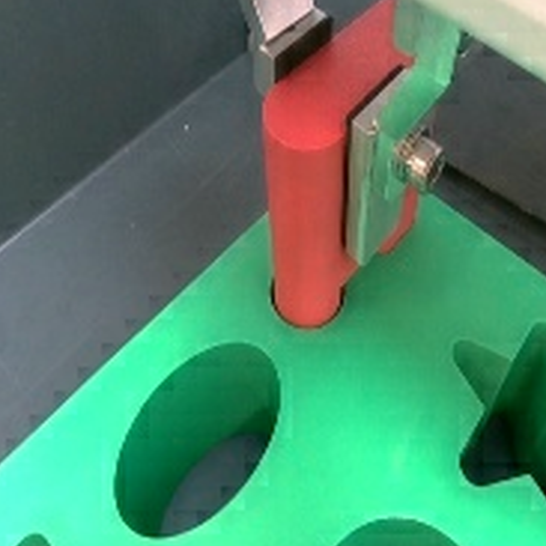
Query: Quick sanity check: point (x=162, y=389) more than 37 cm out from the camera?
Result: no
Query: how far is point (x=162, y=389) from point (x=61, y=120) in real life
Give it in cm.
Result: 16.5
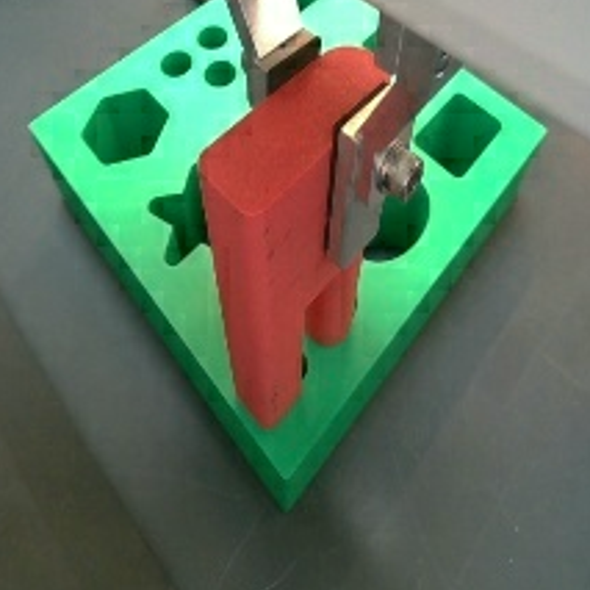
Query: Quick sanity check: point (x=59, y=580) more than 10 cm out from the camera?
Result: yes
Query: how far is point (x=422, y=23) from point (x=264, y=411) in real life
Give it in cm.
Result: 13.0
